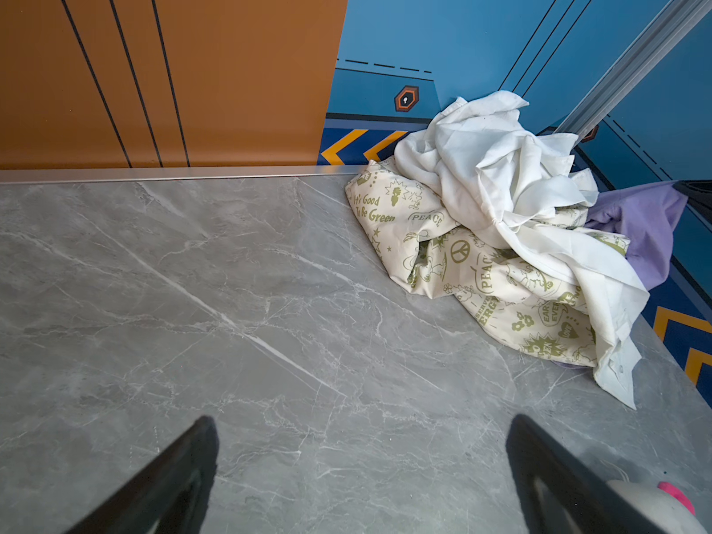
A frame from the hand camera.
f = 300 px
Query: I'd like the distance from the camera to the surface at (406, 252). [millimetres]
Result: roughly 408 mm
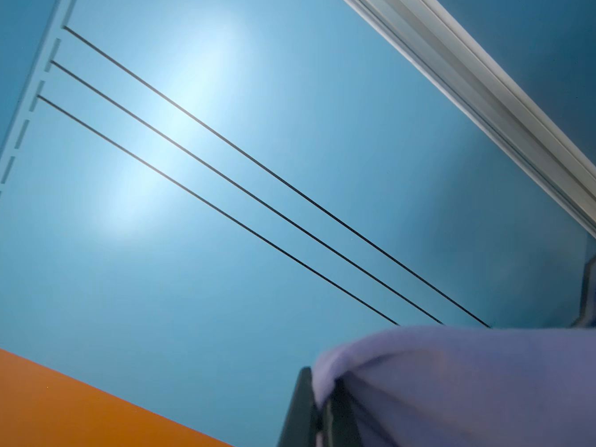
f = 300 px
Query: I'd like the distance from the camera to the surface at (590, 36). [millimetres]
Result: roughly 170 mm
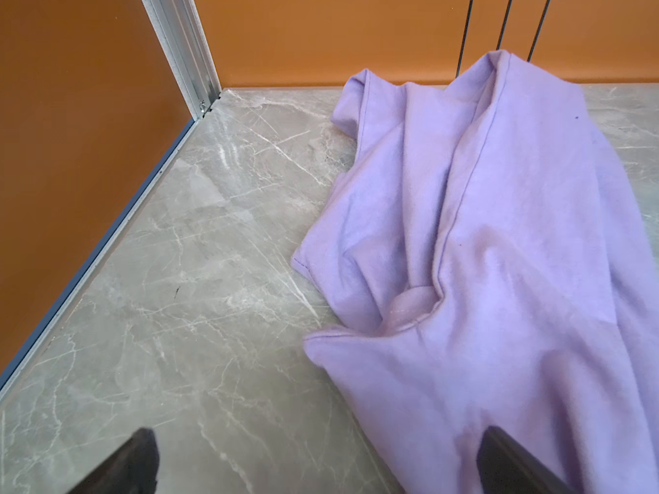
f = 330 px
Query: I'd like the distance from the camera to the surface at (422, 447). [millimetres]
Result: roughly 136 mm
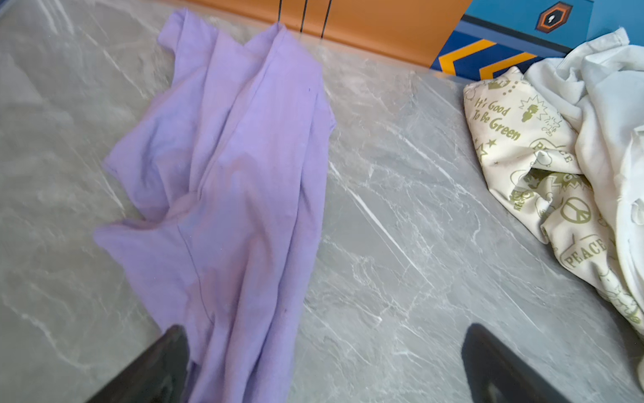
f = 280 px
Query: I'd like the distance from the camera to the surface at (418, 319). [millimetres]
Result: roughly 283 mm
